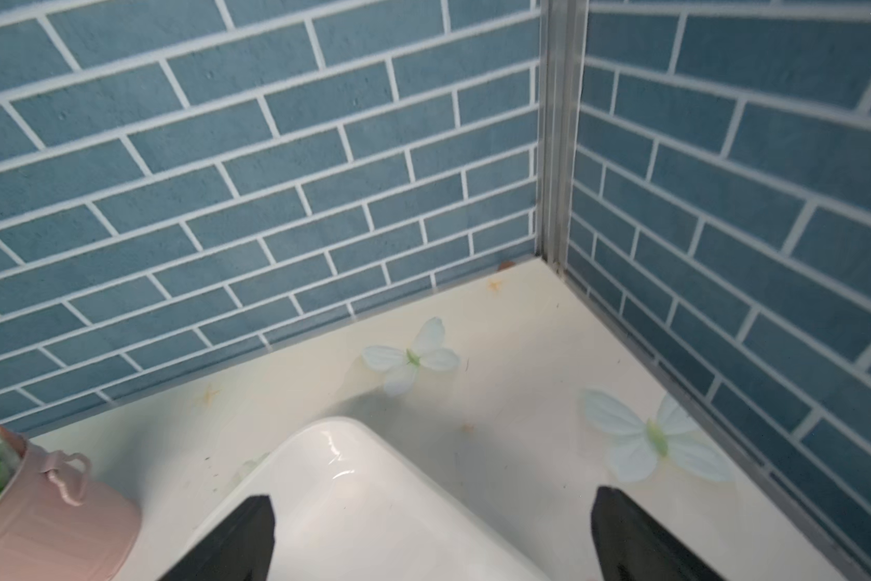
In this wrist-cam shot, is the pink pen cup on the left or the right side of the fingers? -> Left
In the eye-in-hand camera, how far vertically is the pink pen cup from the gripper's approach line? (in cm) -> Down by 18 cm
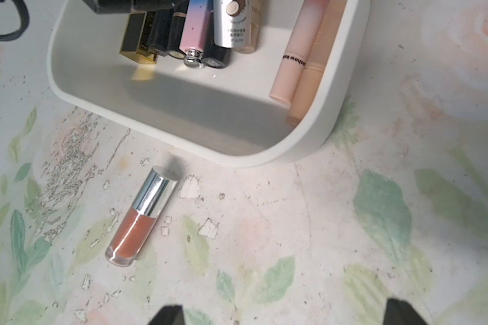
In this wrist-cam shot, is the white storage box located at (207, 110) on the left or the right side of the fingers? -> Left
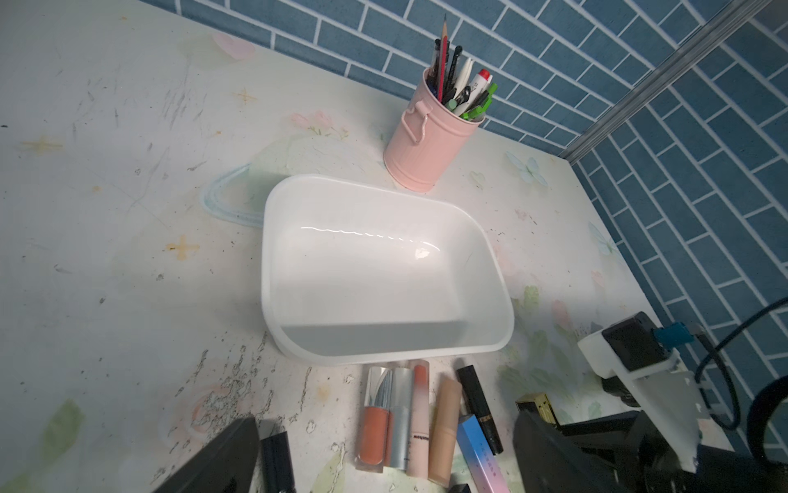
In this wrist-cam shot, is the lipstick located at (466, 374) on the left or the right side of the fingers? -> Right
